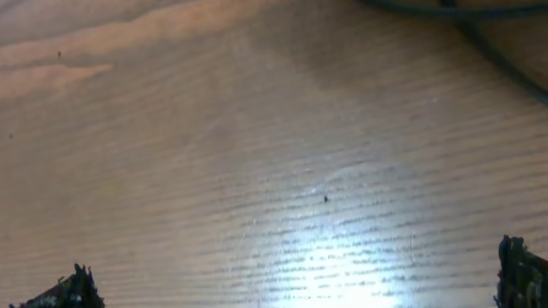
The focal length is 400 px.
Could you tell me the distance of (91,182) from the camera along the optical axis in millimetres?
236

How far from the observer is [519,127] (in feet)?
0.518

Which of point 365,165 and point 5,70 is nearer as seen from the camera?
point 365,165

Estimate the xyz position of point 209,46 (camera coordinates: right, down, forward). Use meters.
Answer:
(-0.032, -0.053, 0.198)

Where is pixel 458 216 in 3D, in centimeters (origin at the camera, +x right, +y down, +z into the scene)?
(8.1, 2.7, 17.1)

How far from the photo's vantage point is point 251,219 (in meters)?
0.205

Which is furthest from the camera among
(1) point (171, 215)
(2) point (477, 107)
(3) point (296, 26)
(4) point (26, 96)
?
(4) point (26, 96)

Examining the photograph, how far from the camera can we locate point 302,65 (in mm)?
184

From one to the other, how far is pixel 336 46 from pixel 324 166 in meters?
0.055

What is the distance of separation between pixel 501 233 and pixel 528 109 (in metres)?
0.053

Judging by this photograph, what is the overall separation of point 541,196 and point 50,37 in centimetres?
26.1

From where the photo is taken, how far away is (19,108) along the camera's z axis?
0.246 meters

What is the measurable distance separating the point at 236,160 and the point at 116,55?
0.288 feet

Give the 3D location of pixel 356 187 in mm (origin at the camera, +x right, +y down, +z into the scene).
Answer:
(39, 15, 184)

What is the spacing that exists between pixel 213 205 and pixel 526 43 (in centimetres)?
16.0

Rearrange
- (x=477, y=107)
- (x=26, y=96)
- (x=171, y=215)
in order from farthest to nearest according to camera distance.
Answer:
(x=26, y=96)
(x=171, y=215)
(x=477, y=107)

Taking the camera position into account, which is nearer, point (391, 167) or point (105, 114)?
point (391, 167)

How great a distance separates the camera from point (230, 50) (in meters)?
0.195

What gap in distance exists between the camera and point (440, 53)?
0.164m

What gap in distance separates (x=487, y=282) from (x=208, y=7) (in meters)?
0.181

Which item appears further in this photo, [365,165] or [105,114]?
[105,114]

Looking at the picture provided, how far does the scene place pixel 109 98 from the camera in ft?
0.731

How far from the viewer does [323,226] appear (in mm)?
192
